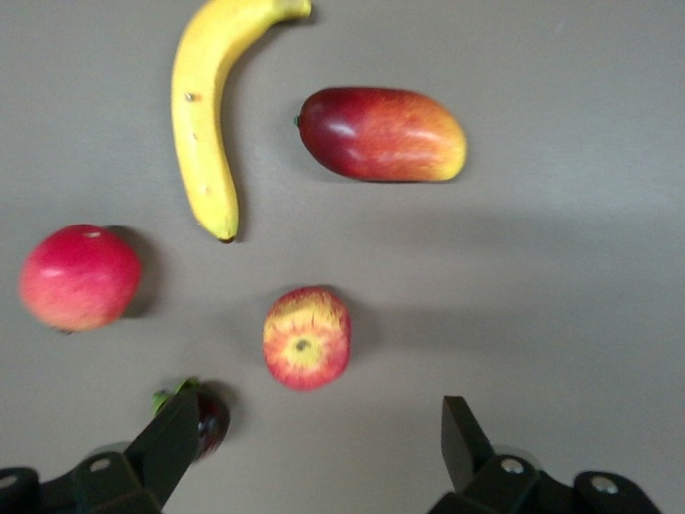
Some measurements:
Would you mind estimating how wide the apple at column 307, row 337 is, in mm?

Roughly 63 mm.

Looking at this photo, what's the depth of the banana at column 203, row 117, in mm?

The banana at column 203, row 117 sits about 298 mm away.

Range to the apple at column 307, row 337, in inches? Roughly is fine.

It's roughly 12 in from the lens.

